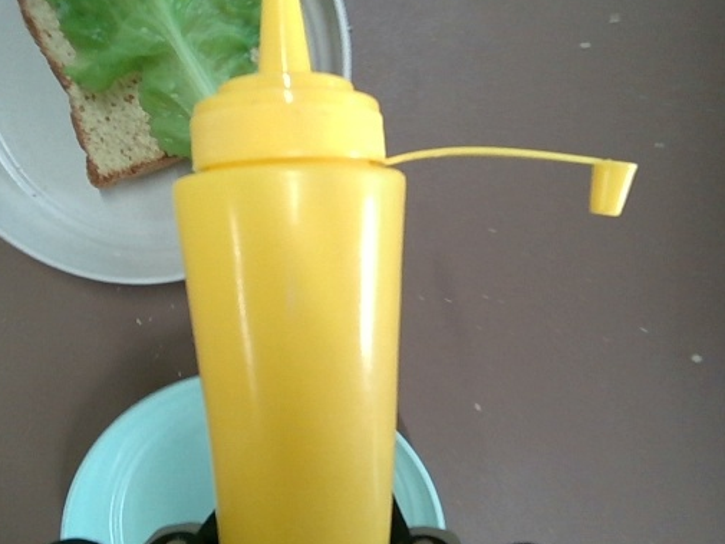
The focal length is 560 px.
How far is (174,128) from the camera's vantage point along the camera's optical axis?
0.246 m

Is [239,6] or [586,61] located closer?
[239,6]

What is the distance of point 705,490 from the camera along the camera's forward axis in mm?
319

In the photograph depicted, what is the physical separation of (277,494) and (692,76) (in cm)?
30.5

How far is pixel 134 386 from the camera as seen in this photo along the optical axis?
29.1cm

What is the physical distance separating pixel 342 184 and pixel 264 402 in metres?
0.037

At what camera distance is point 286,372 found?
0.087 m

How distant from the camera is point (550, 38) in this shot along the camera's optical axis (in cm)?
28.6

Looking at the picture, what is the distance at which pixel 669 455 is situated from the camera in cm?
31.5

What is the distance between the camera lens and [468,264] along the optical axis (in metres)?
0.296

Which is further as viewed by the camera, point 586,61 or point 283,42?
point 586,61

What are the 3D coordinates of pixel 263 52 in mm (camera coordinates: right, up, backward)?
(-16, 36, -93)

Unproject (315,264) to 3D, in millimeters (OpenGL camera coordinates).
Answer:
(-7, 1, -85)

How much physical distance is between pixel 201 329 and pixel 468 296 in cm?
22.2

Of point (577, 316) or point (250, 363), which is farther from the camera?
point (577, 316)

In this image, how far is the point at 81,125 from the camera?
0.256 metres

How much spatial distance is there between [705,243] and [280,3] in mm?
292
